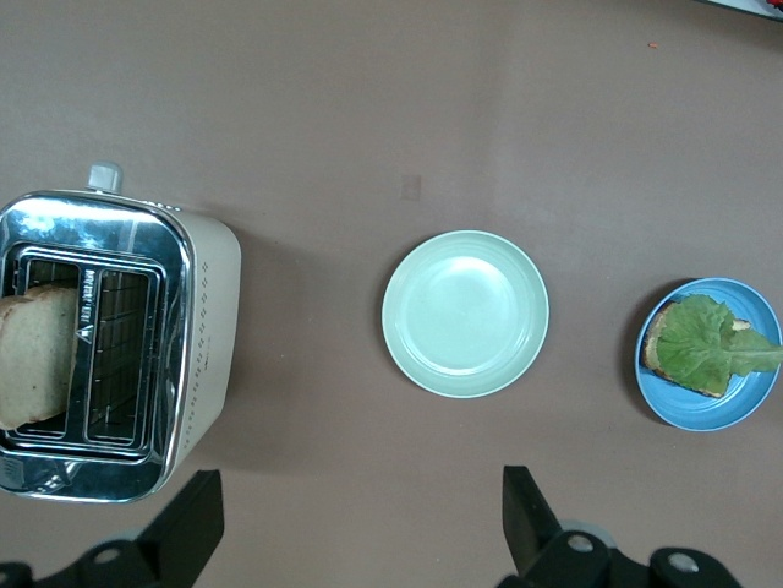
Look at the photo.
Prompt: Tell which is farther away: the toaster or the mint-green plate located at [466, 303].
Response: The mint-green plate

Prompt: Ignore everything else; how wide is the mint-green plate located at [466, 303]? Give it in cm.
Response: 20.0 cm

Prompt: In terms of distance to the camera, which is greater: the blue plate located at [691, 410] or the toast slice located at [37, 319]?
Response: The blue plate

